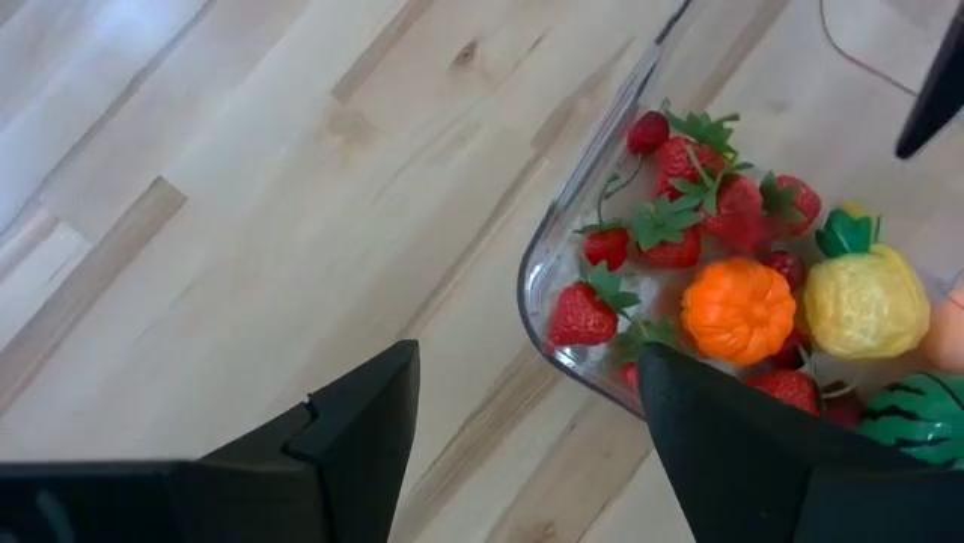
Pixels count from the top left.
**If the watermelon were dragged vertically to the bottom of the photo, would the bottom-left quarter contain it?
A. yes
B. no**
B. no

**If one arm comes in from the left edge of the photo and another from the right, which arm is farther from the watermelon, left or right?
A. right
B. left**
B. left

**If the image is read out row by row starting from the top, is the watermelon reached before the yellow fruit at (865, 299)?
A. yes
B. no**
B. no

